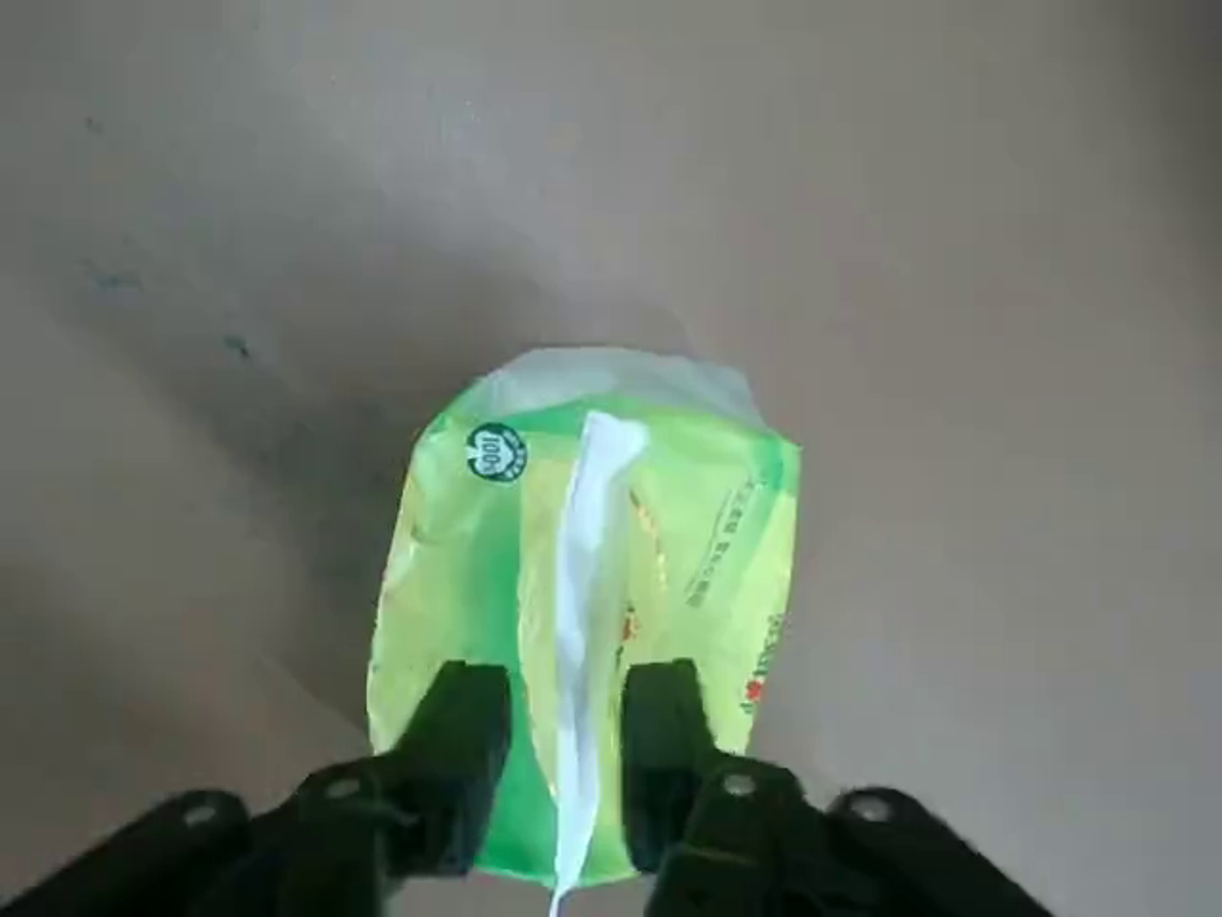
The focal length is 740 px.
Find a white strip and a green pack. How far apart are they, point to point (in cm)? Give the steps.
White strip: at (613, 440), depth: about 16.5 cm
Green pack: at (600, 507), depth: about 17.0 cm
Gap in the image plane: about 1.5 cm
Depth gap = 17.0 - 16.5 = 0.5 cm
Distance = sqrt(gap in the image plane^2 + depth gap^2) = sqrt(1.5^2 + 0.5^2) = 1.6 cm
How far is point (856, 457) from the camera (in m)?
0.248
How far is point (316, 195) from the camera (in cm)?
19.8
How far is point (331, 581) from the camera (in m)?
0.222
